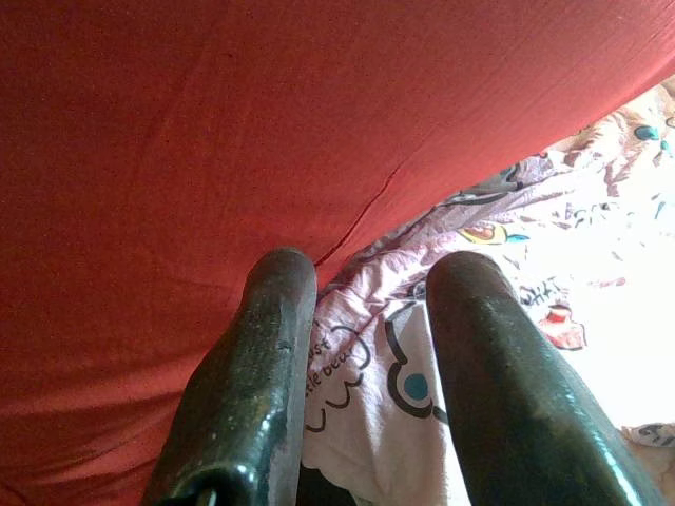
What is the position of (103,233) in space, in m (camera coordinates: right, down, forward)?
(-0.085, -0.007, 0.151)

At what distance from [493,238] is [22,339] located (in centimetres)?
51.8

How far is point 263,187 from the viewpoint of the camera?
172 millimetres

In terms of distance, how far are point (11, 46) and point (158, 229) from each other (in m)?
0.083

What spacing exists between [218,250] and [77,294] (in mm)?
61

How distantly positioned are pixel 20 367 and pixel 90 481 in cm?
31.8

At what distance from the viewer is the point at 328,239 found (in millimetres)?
264

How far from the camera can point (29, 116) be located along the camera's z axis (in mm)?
103

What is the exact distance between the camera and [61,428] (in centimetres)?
30.3

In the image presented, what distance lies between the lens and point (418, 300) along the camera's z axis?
46.7 cm

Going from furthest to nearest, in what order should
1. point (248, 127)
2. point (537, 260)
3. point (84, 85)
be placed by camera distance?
point (537, 260) > point (248, 127) > point (84, 85)

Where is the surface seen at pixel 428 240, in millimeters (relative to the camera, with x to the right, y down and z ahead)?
(120, -15, 580)

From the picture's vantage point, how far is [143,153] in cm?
12.8

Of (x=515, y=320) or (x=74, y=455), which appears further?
(x=74, y=455)

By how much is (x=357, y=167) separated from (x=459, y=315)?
0.428ft

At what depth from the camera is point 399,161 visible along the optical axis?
21.8 centimetres

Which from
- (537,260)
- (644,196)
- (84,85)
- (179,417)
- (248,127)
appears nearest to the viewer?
(179,417)

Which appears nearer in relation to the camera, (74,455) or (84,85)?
(84,85)

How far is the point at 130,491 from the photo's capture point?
0.503 m

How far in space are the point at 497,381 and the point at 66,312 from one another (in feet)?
0.618

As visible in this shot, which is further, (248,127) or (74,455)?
(74,455)

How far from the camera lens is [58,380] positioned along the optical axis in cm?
23.6

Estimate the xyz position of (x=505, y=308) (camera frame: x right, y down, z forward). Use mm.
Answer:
(29, 10, 74)
